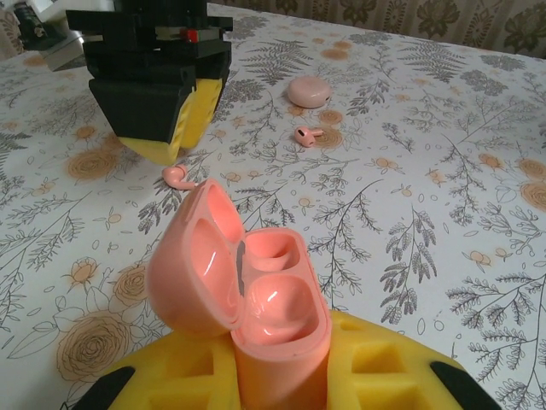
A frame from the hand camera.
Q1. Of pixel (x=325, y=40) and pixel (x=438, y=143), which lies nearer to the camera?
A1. pixel (x=438, y=143)

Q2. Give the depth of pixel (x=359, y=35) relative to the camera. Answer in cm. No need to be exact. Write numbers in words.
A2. fifty-four centimetres

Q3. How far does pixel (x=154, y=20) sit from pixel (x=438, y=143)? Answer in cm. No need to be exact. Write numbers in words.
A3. twenty-eight centimetres

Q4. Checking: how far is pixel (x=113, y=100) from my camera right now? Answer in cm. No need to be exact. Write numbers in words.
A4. twenty centimetres

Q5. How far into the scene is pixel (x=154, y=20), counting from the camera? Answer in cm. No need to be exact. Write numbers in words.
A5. eighteen centimetres

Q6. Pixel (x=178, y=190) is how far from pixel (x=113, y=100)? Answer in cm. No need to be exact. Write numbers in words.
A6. nine centimetres

